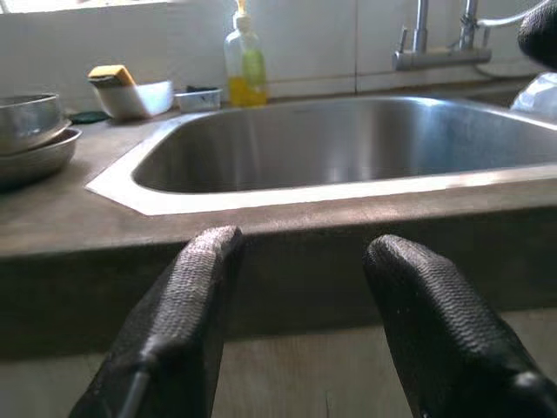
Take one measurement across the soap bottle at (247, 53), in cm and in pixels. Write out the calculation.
True size ≈ 6.7 cm
Endpoints: (224, 55), (262, 52)
Apparent size = √((262 - 224)² + (55 - 52)²) = 38 px
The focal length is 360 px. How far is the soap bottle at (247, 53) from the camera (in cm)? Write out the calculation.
Depth = focal length · true size / apparent size = 360 · 6.7 / 38 = 63.5 cm
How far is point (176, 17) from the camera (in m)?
0.642
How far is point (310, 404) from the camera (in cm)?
28.0
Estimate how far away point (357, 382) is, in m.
0.269
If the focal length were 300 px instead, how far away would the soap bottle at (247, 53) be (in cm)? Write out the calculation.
Depth = focal length · true size / apparent size = 300 · 6.7 / 38 = 52.9 cm
